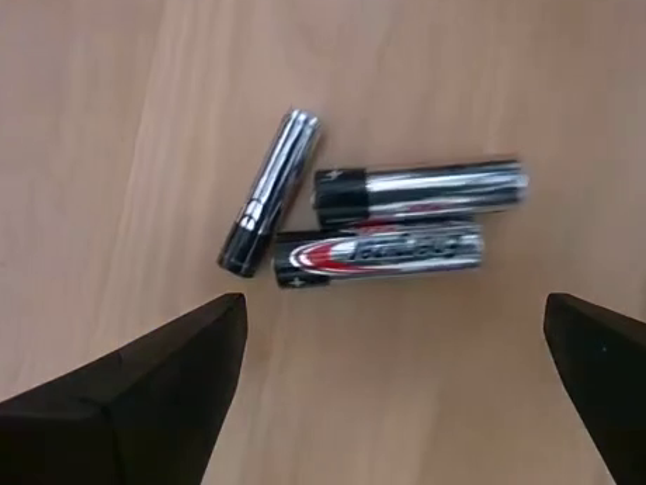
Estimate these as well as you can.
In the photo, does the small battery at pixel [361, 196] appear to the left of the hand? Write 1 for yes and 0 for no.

1

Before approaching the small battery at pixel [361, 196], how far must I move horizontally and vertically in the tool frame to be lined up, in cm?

left: 1.1 / up: 2.7

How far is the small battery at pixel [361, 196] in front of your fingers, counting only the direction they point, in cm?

1.0

